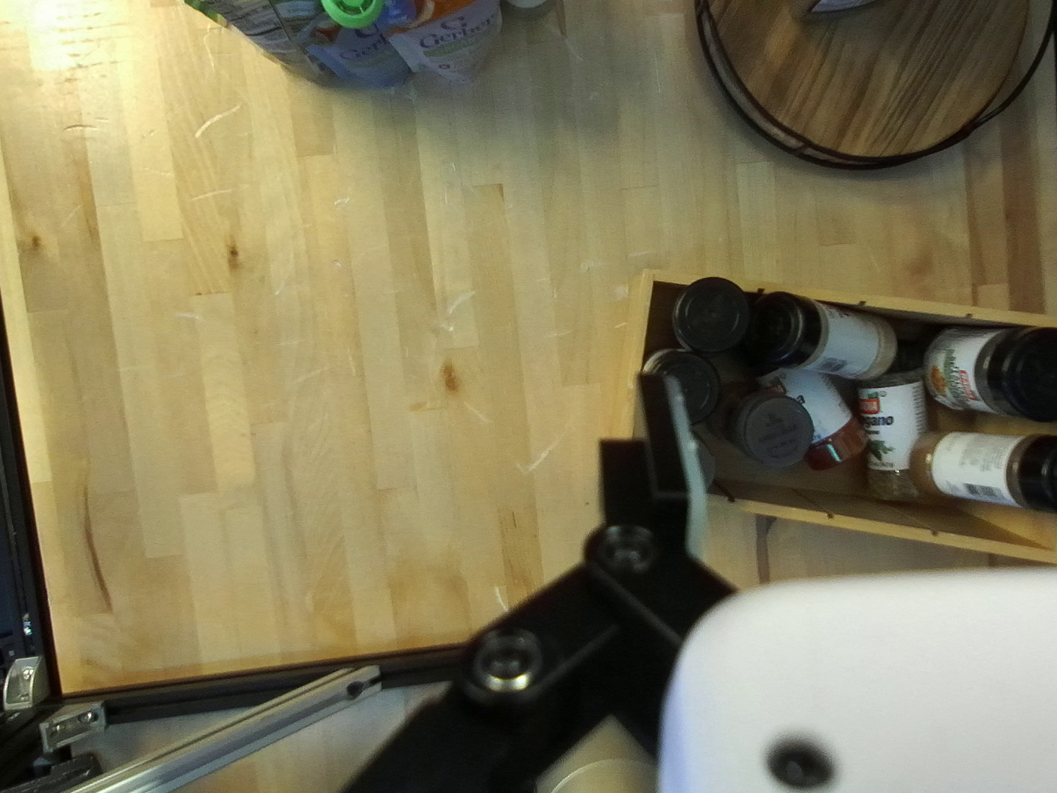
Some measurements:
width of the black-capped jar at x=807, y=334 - 0.042 m
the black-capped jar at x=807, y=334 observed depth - 0.466 m
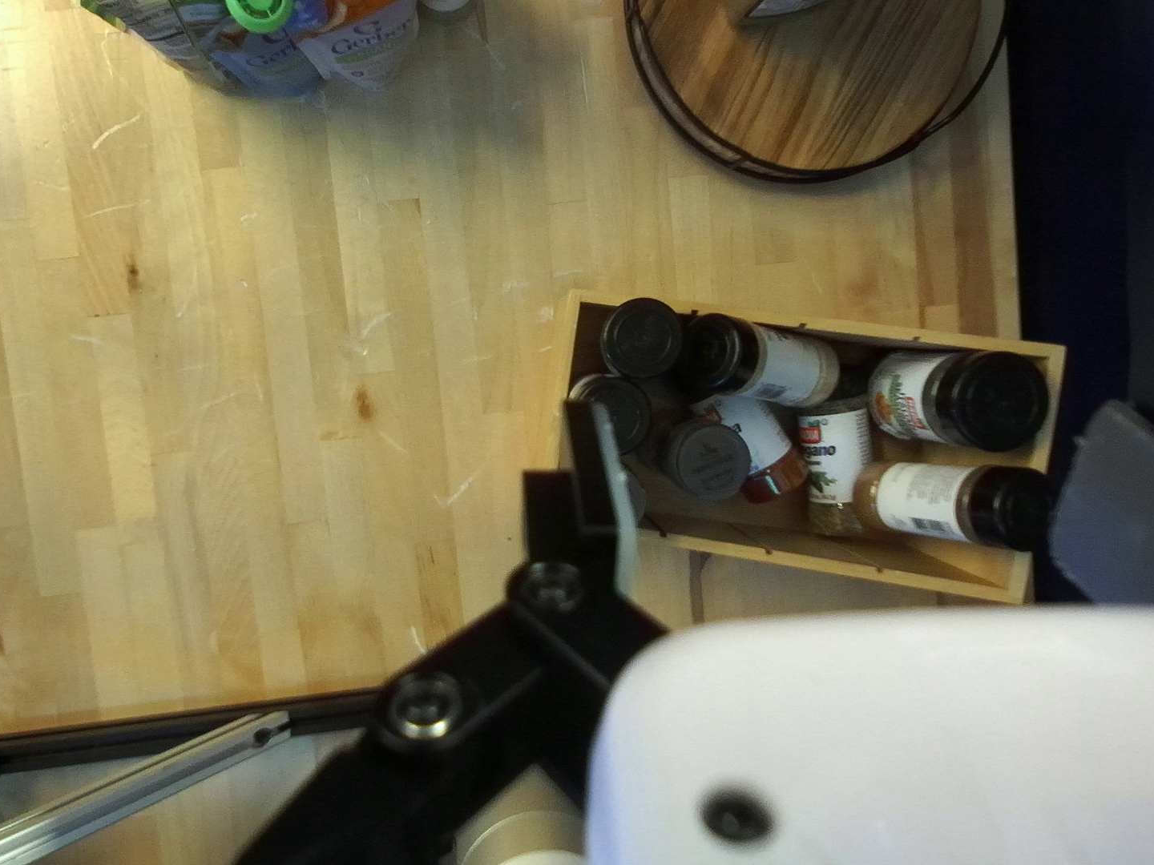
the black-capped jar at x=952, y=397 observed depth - 0.455 m
